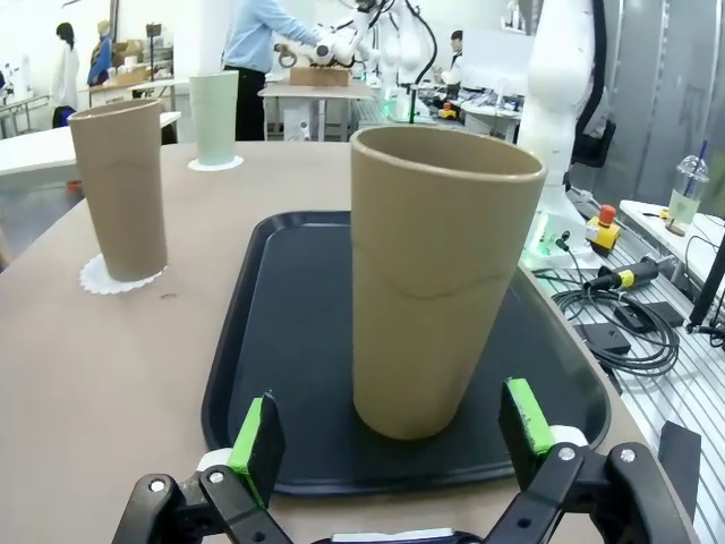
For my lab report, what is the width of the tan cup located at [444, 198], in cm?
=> 7.0cm
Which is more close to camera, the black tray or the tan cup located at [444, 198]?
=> the tan cup
